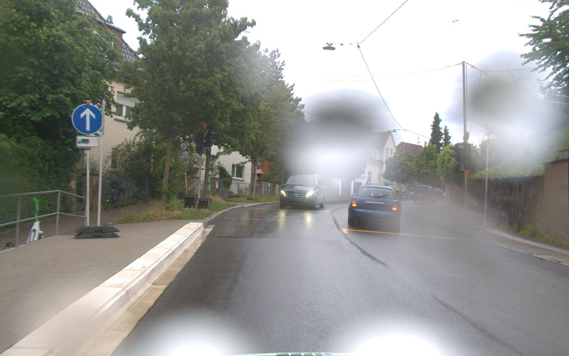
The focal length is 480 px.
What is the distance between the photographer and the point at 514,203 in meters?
18.1

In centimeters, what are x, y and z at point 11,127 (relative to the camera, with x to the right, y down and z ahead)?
(-817, -132, 1408)

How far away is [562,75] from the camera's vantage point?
2560 cm

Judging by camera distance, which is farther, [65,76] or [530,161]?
[530,161]

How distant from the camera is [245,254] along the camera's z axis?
9231 millimetres

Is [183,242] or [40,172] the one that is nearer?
[183,242]

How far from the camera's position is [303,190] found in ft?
81.6

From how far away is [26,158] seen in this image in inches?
543

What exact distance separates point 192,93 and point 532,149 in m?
15.2

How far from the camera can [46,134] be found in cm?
1604

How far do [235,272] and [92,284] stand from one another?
2436mm

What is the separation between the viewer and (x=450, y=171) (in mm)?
27351

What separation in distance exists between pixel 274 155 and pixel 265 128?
2.16 meters

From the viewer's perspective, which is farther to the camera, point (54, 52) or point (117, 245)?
point (54, 52)

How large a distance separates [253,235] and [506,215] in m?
11.6

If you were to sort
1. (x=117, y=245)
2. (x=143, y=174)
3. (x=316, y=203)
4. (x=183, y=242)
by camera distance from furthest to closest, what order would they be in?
(x=316, y=203), (x=143, y=174), (x=183, y=242), (x=117, y=245)

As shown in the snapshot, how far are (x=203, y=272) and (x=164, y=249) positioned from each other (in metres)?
1.26

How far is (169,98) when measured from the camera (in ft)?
49.4

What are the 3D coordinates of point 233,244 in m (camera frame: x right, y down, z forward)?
(-1.24, 1.46, 10.70)

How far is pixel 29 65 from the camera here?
14619 millimetres

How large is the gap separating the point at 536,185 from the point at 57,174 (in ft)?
53.2

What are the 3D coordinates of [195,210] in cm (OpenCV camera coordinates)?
(-318, 115, 1632)

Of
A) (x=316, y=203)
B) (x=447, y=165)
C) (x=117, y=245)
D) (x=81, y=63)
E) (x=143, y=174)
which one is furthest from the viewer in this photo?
(x=447, y=165)
